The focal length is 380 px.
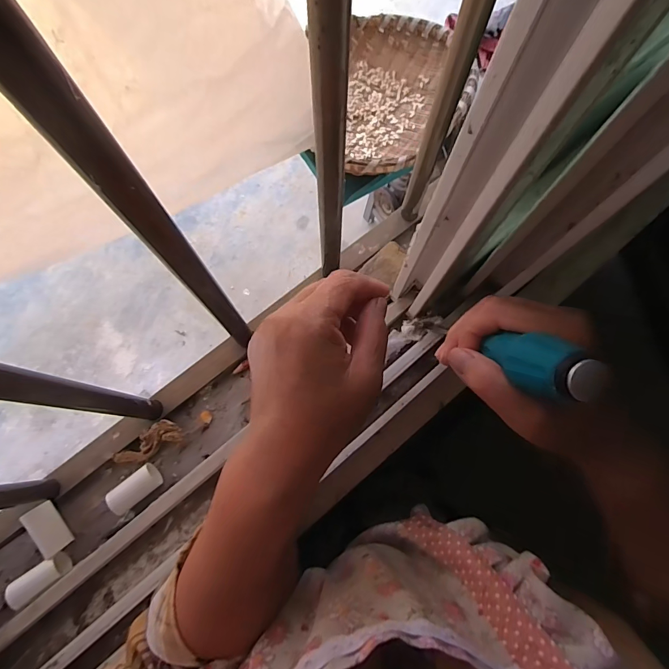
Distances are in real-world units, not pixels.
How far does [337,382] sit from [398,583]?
0.500ft

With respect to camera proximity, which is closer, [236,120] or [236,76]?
[236,76]

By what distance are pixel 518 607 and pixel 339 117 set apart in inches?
12.30

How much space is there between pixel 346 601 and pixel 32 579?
0.28 metres

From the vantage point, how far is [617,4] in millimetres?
115

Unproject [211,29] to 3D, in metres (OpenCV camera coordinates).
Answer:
(-0.145, -0.359, 0.439)

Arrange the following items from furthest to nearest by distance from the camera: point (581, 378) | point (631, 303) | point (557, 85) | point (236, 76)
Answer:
point (631, 303)
point (236, 76)
point (581, 378)
point (557, 85)

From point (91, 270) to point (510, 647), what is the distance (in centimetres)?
171.0

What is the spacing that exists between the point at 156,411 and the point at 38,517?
4.97 inches

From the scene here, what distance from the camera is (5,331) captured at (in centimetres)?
138.5

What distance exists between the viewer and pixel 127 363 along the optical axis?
54.76 inches

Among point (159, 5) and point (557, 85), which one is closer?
point (557, 85)

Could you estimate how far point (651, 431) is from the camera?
4.484ft

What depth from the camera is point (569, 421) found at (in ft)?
0.69

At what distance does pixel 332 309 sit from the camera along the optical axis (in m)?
0.21

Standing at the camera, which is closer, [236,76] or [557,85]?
[557,85]

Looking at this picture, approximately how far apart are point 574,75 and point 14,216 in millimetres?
473

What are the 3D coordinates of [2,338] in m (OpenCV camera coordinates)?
(-1.240, 0.013, 1.380)

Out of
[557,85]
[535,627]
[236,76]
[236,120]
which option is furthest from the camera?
[236,120]

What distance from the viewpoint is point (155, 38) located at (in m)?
0.38

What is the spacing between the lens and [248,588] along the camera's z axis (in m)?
0.24

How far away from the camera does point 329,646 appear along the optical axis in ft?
0.69

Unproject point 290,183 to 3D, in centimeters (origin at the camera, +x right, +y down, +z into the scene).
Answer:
(-18.3, -62.2, 156.0)
